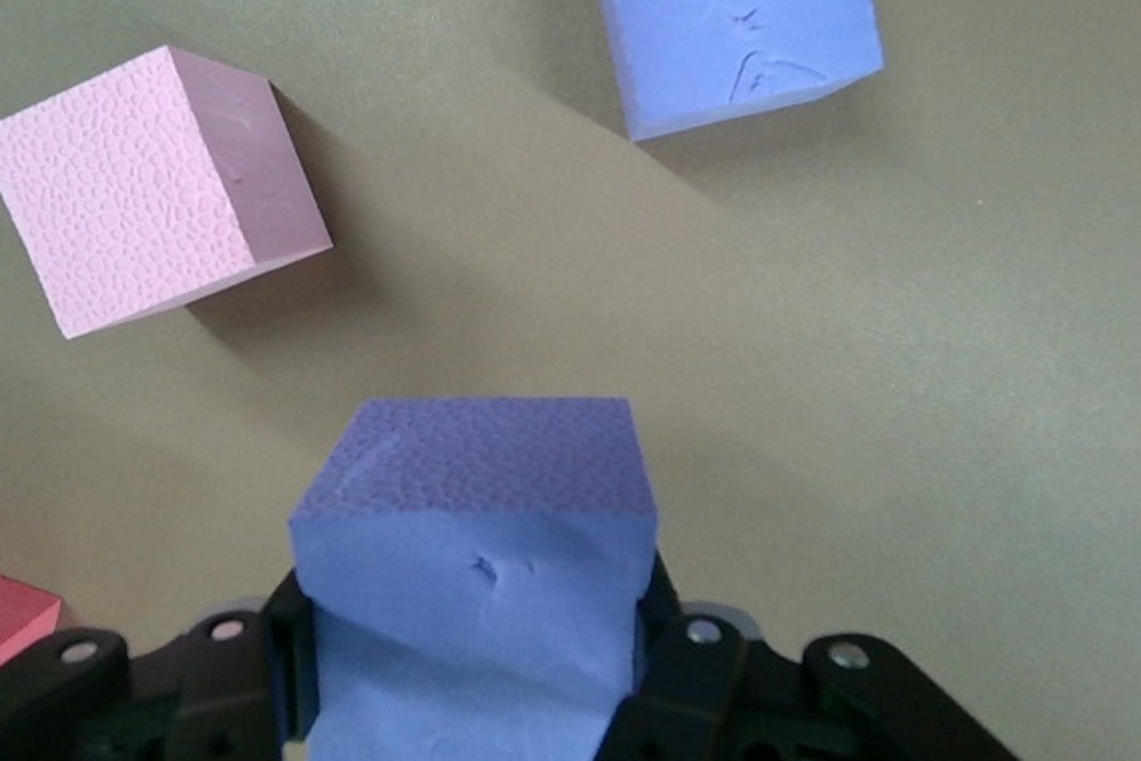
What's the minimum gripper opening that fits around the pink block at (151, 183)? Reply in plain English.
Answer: About 8.2 centimeters.
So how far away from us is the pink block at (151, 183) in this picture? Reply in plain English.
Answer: It's roughly 20.2 centimeters from the lens.
